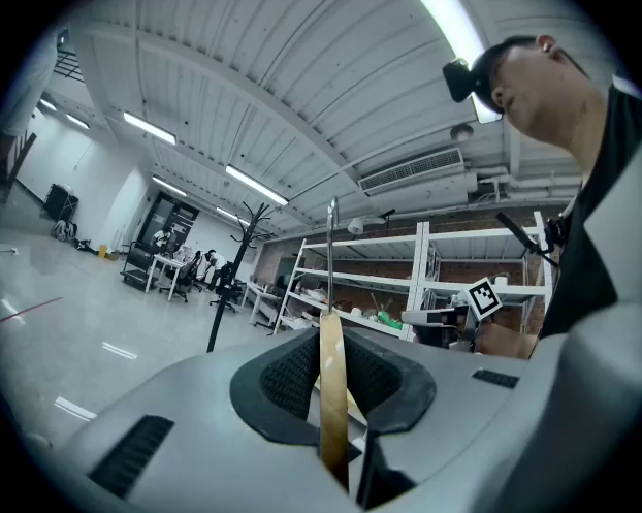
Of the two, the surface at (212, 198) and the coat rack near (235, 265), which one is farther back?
the surface at (212, 198)

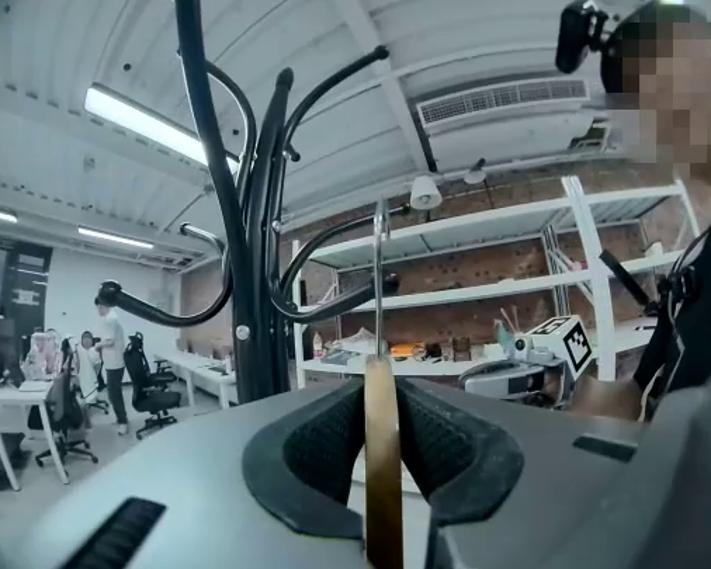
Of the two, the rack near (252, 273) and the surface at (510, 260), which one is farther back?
the surface at (510, 260)

